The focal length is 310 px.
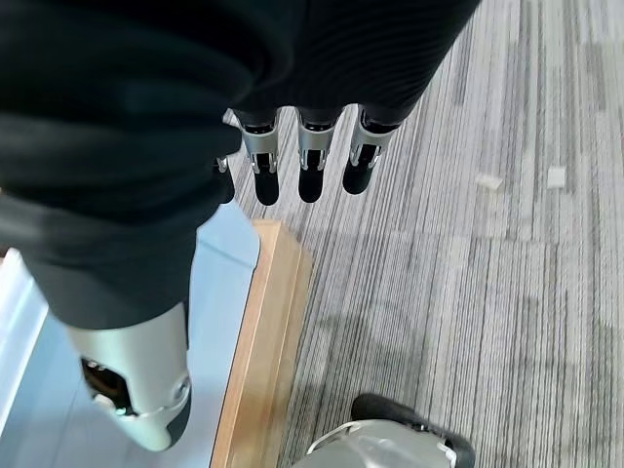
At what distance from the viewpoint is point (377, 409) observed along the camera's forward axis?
1.652 feet

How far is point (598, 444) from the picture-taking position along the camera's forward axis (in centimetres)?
42.6

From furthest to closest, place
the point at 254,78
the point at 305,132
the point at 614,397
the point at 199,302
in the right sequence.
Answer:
1. the point at 614,397
2. the point at 199,302
3. the point at 305,132
4. the point at 254,78

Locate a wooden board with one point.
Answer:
(261, 341)

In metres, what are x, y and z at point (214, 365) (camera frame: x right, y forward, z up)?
(-0.103, 0.385, -0.145)

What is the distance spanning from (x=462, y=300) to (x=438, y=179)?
245mm

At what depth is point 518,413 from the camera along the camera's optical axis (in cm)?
46.6

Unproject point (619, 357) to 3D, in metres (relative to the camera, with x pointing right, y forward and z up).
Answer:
(0.480, 0.450, -0.162)

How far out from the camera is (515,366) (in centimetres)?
48.6

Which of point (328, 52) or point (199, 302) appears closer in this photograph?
point (328, 52)

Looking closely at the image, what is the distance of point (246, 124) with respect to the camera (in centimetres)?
13.8

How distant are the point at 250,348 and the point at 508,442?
0.411m

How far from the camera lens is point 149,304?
0.062 metres

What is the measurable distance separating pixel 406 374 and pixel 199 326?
36.5 centimetres

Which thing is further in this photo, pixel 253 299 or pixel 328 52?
pixel 253 299

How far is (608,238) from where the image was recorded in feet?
1.647

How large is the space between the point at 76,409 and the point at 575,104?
34.86 inches

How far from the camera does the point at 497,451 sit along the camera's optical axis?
0.460 metres
